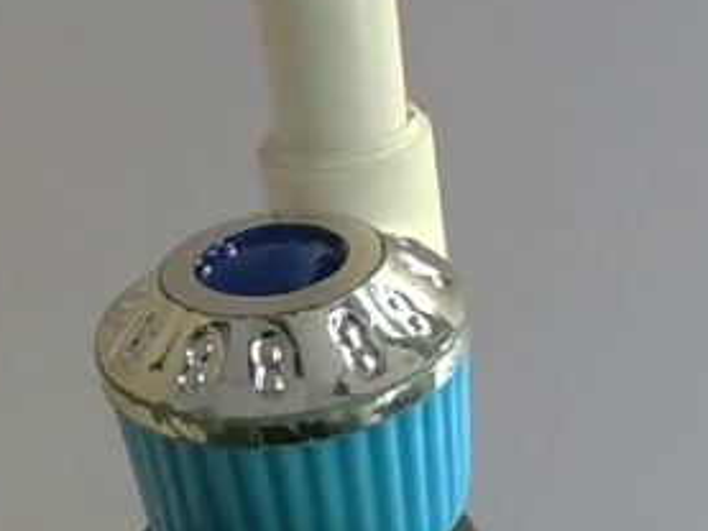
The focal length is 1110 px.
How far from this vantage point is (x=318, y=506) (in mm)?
102

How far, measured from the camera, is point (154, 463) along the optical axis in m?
0.107

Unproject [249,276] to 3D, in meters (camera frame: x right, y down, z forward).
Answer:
(-0.011, 0.001, 0.114)

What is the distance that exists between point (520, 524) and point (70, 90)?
34.7 cm

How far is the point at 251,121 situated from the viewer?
605mm

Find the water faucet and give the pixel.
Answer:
(287, 458)

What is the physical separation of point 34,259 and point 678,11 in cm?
36.1

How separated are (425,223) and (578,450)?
17.09 inches

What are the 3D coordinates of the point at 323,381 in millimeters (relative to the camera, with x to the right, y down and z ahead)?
(-3, 11, 101)

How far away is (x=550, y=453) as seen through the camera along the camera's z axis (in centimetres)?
62.2

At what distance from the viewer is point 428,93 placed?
578 mm

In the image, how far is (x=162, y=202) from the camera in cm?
61.4

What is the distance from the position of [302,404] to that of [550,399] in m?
0.530

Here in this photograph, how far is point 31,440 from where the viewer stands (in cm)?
64.4

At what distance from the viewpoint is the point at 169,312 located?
0.109 metres
